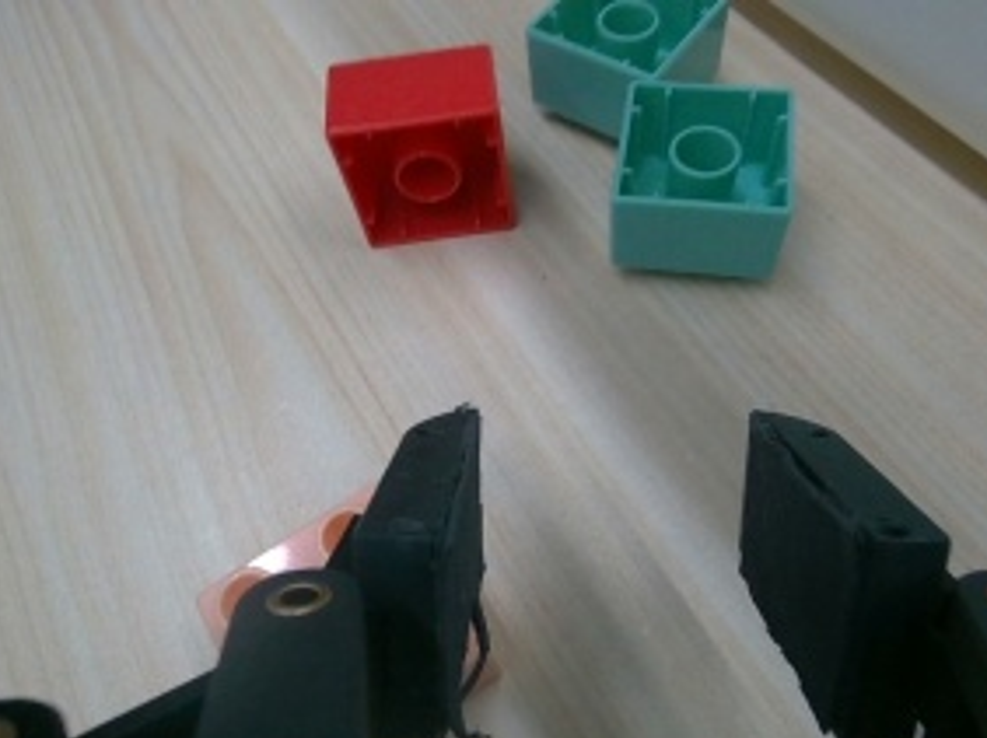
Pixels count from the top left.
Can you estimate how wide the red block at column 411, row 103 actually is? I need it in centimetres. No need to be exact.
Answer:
3 centimetres
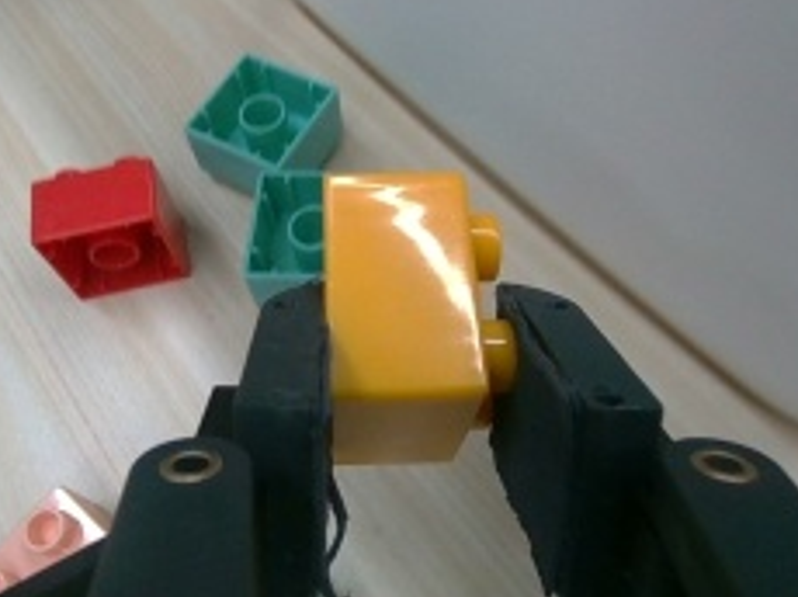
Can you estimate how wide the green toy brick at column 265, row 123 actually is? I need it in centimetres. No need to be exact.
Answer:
4 centimetres
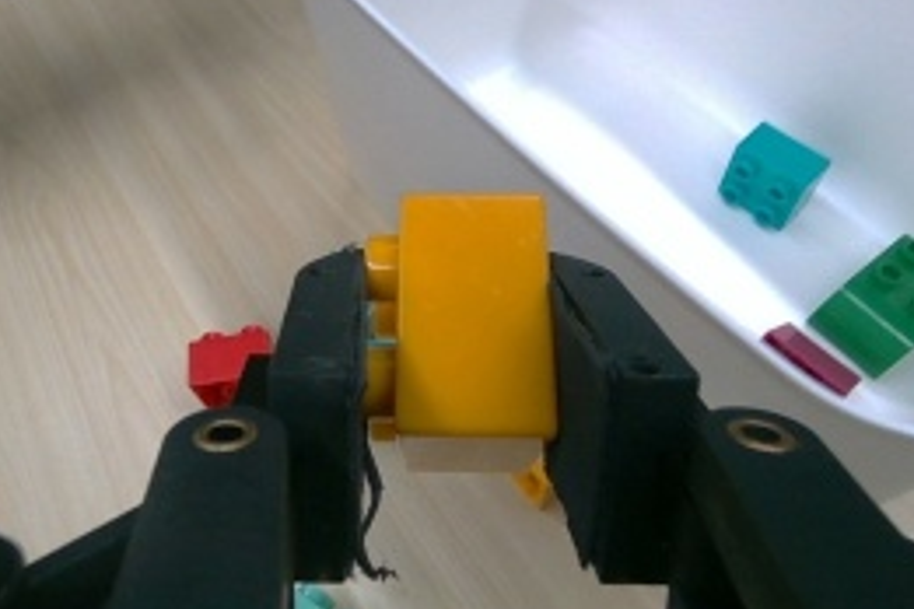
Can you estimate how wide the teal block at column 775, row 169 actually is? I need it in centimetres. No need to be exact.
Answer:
3 centimetres
